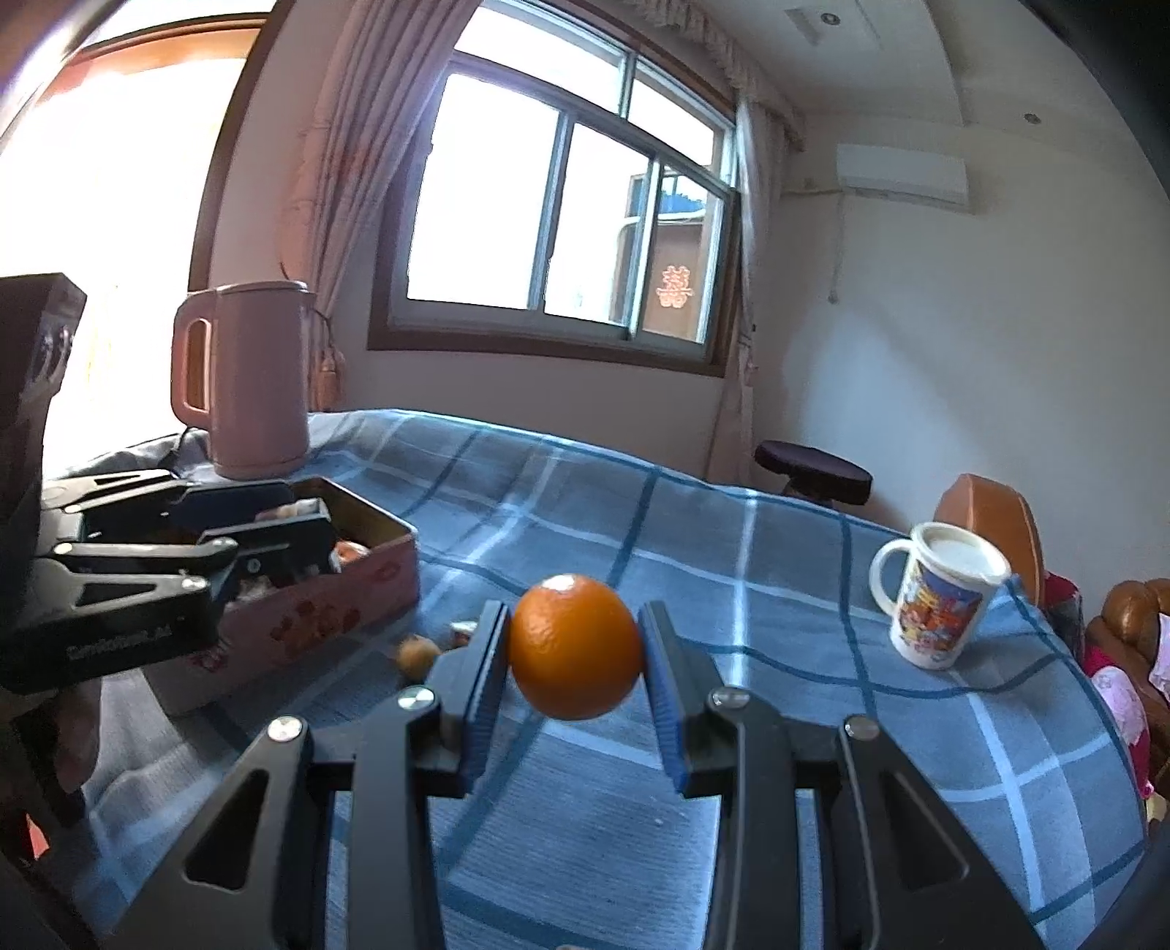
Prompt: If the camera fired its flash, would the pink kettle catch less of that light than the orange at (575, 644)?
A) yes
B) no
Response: A)

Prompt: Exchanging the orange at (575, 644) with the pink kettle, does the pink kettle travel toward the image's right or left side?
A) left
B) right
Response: B)

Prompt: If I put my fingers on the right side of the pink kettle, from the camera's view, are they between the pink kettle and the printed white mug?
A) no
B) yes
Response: B)

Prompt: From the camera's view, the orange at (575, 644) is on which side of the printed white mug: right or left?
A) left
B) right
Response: A)

